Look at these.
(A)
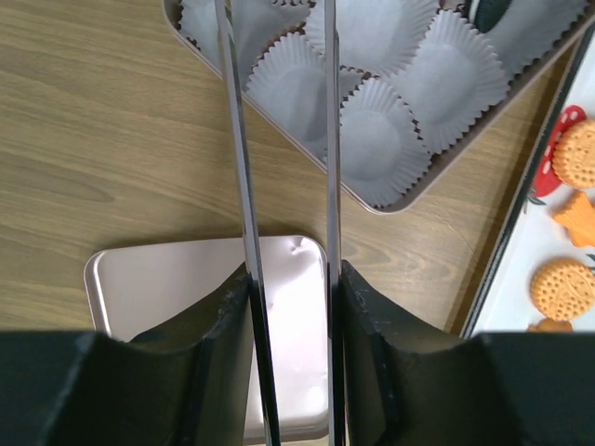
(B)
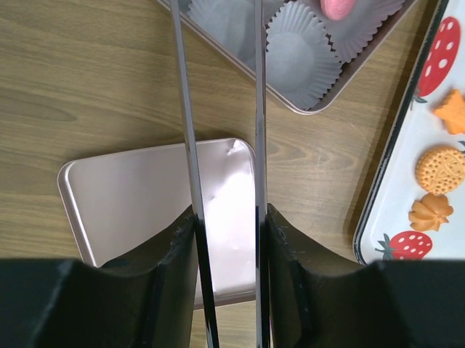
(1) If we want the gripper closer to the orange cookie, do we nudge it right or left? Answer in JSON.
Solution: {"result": "right"}
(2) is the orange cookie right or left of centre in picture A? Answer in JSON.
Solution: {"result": "right"}
